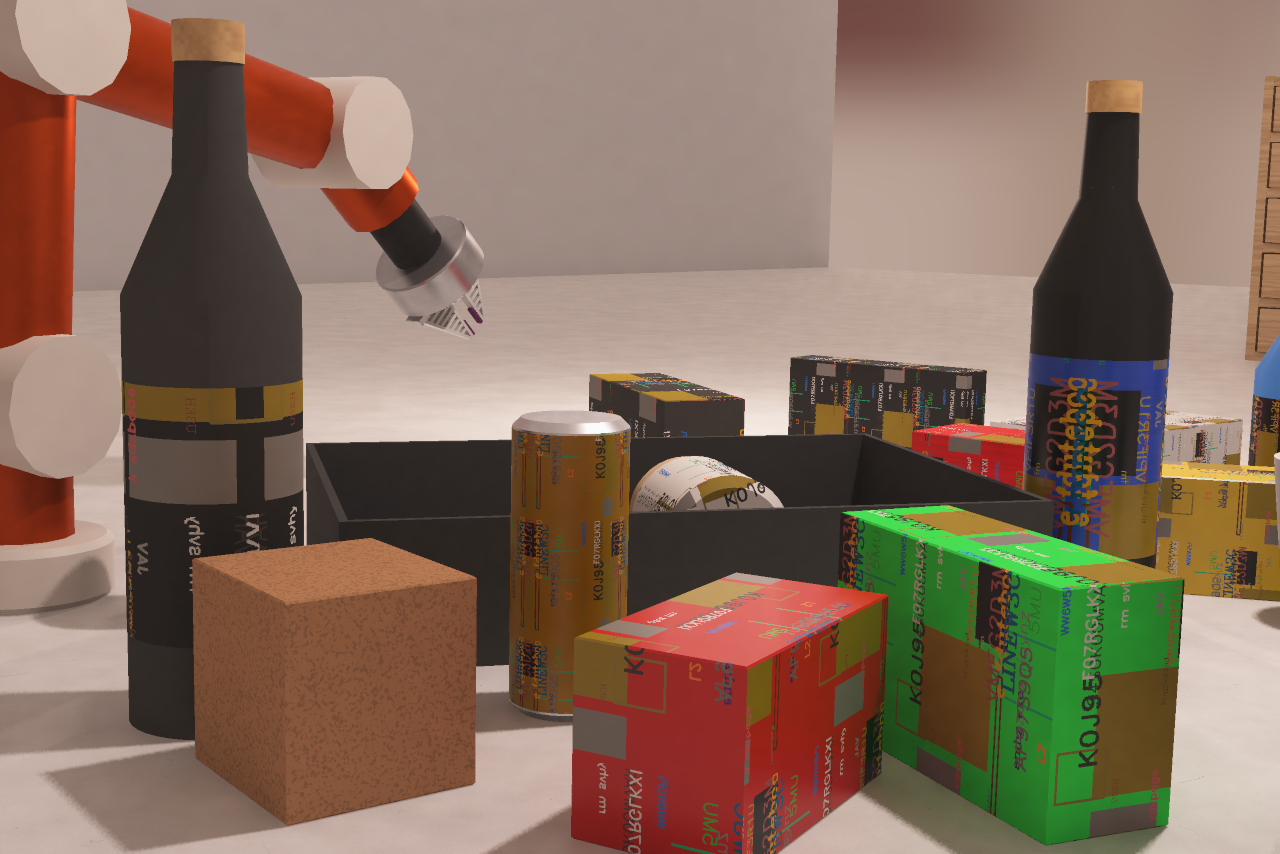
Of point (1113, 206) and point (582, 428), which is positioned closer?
point (582, 428)

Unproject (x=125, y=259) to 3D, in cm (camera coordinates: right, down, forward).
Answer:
(-121.9, -39.7, 388.2)

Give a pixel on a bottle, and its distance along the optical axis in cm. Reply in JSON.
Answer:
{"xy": [204, 378], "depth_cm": 67.3}

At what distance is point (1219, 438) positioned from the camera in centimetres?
143.2

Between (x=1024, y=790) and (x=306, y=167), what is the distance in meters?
0.73

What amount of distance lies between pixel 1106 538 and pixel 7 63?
64.6 cm

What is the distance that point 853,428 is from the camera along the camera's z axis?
151.7cm

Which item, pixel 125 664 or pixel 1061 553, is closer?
pixel 1061 553

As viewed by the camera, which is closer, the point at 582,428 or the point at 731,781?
the point at 731,781

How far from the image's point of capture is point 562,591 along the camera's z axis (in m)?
0.72

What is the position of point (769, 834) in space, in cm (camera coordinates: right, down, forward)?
(4.6, 14.4, 57.8)

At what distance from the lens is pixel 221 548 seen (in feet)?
2.25

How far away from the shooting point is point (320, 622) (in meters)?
0.60

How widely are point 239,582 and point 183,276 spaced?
5.33 inches

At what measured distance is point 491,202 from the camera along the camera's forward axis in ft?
15.84

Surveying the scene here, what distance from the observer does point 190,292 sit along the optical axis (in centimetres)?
66.9

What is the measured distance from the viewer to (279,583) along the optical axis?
2.029ft

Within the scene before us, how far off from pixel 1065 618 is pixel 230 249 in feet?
1.19
